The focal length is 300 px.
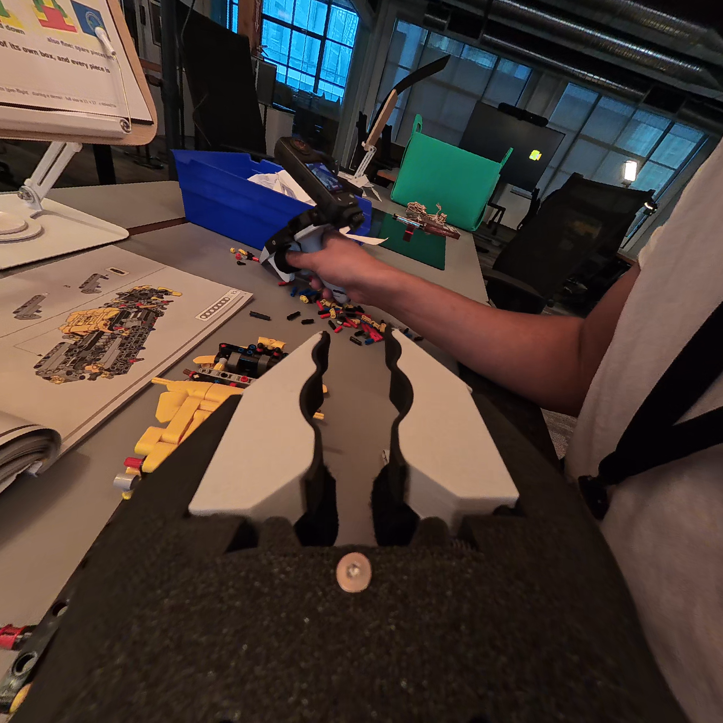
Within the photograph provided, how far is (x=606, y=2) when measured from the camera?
3387mm

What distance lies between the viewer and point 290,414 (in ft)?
0.282

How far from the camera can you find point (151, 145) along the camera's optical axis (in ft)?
10.569

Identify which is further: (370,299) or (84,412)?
(370,299)

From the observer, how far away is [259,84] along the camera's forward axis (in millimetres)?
2896

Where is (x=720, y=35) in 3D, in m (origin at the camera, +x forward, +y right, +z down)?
(3.215, 3.805, -3.450)

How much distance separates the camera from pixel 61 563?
154 mm

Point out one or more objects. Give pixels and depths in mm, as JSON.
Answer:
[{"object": "open instruction booklet", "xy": [98, 332], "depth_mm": 274}, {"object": "green bag", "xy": [446, 188], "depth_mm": 1244}]

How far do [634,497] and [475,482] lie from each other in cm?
25.4

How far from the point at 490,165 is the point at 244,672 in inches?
58.91

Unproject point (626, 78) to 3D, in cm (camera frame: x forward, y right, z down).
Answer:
(468.1, 409.4, -436.7)

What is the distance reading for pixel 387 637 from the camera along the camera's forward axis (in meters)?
0.043

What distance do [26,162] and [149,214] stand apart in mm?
2730

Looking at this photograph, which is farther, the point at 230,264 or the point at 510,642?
the point at 230,264

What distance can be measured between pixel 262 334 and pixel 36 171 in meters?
0.350

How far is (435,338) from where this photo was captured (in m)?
0.376

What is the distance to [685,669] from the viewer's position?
17.3 cm

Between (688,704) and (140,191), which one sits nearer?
(688,704)
